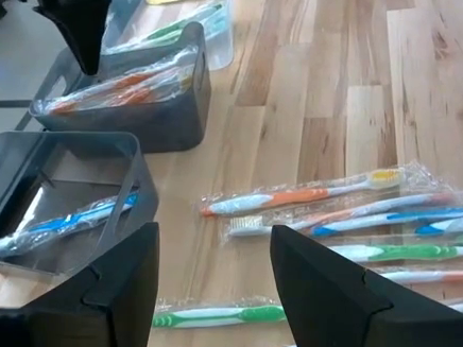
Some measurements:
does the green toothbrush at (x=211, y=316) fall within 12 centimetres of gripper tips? no
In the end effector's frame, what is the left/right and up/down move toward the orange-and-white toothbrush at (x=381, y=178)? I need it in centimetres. right 16.7 centimetres, down 4.4 centimetres
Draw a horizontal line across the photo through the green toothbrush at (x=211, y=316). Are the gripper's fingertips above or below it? above
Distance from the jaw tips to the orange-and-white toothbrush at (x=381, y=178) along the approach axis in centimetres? 19.6 centimetres
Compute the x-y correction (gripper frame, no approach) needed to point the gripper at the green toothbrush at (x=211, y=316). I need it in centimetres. right 1.1 centimetres, down 13.9 centimetres
